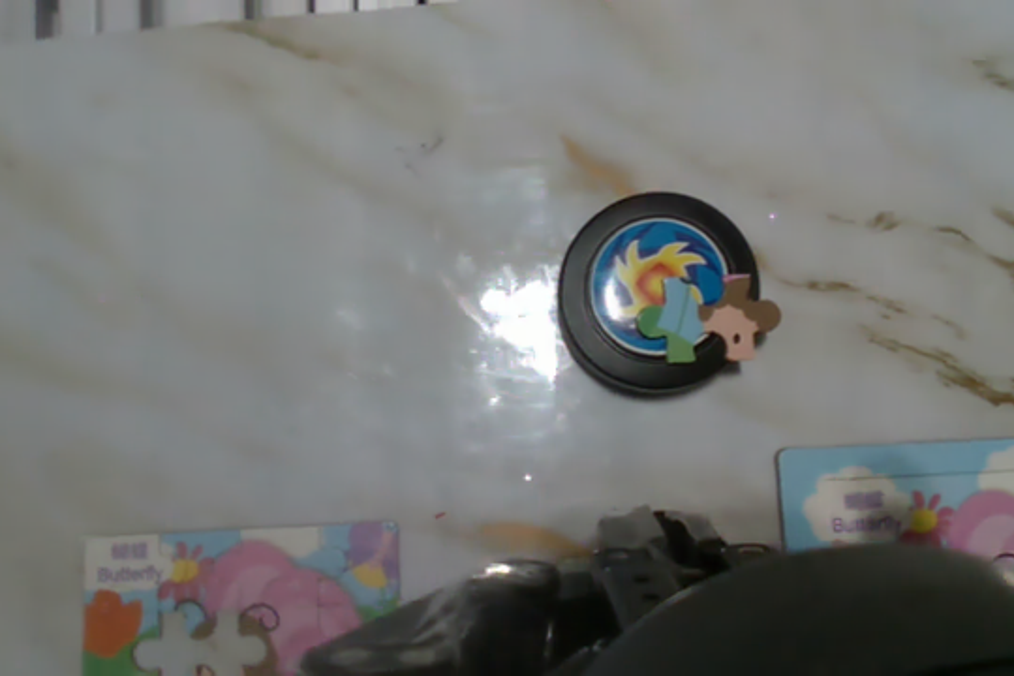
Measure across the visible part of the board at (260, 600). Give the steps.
Actual span ≈ 12.0 cm
Opposite edges: (85, 606), (398, 596)
Apparent span = √((398 − 85)² + (606 − 596)²) = 313 px
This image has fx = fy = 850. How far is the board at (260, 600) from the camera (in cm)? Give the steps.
Depth = focal length × actual span / apparent span = 850 × 12.0 / 313 = 32.6 cm
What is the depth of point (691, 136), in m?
0.342
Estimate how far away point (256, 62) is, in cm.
35.2
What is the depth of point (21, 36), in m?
0.358
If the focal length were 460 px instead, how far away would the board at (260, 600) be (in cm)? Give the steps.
Depth = focal length × actual span / apparent span = 460 × 12.0 / 313 = 17.6 cm
